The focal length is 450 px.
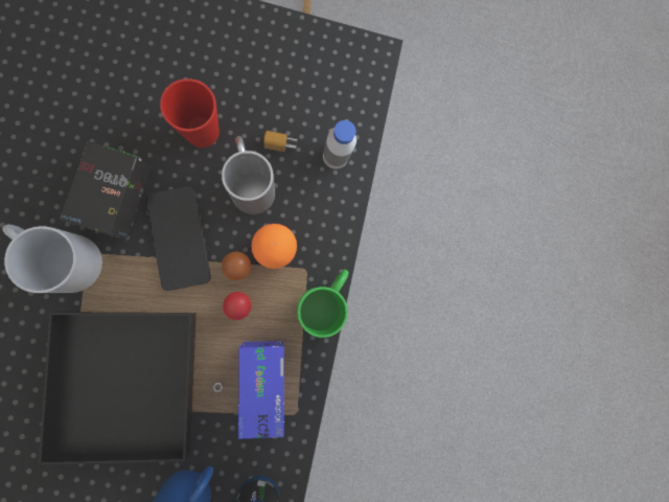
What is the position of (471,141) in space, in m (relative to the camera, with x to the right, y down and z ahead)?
(0.504, -0.401, 1.633)

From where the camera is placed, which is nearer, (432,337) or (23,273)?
(23,273)

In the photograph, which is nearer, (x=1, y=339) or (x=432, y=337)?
(x=1, y=339)

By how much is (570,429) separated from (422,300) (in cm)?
69.5

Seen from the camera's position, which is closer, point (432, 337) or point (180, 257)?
point (180, 257)

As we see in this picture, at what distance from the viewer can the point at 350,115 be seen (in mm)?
738

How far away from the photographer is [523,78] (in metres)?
1.68

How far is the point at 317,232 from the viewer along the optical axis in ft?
2.34

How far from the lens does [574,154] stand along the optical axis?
1673mm

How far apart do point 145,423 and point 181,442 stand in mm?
60

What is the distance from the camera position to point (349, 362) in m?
1.51

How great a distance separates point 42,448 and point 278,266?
0.41 m

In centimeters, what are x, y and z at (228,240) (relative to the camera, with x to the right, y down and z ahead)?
(-16.6, -1.7, 69.8)

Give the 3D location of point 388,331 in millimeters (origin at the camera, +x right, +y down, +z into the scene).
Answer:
(186, 276, 1535)

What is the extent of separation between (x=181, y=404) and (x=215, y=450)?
0.09 m

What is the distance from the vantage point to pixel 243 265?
2.154 ft

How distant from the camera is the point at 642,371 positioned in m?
1.62

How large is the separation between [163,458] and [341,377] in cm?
92.3

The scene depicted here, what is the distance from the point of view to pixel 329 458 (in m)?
1.48

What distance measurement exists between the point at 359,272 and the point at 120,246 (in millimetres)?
960

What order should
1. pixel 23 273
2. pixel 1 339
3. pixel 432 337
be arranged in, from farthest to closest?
1. pixel 432 337
2. pixel 1 339
3. pixel 23 273

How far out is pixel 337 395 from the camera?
4.908 feet

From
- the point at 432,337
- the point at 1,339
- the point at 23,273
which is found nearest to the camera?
the point at 23,273
